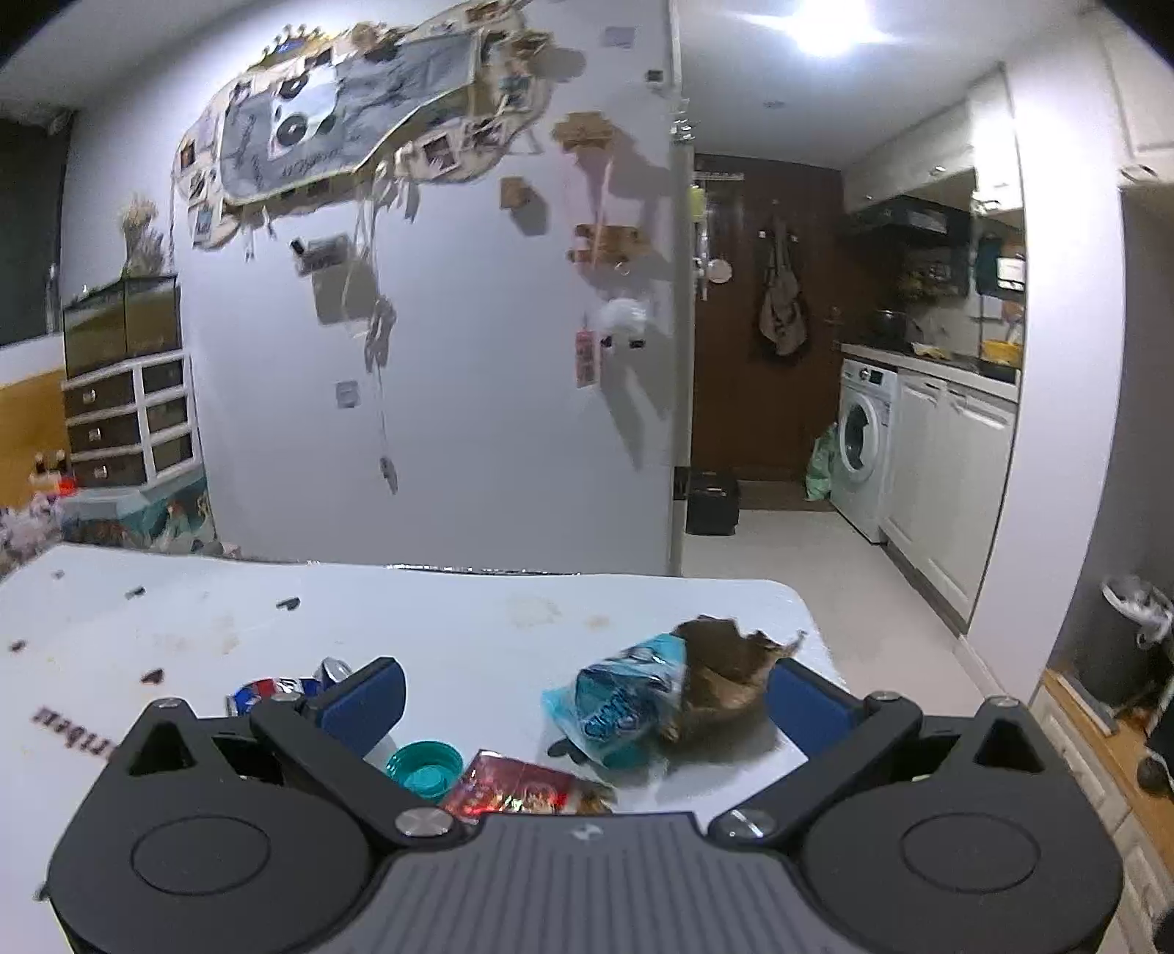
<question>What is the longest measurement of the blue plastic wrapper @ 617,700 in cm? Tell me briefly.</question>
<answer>Estimated 8.0 cm.</answer>
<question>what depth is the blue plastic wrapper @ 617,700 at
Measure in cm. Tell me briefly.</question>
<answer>About 32.4 cm.</answer>
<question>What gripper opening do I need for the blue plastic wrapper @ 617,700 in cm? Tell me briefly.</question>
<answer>The blue plastic wrapper @ 617,700: about 5.6 cm.</answer>
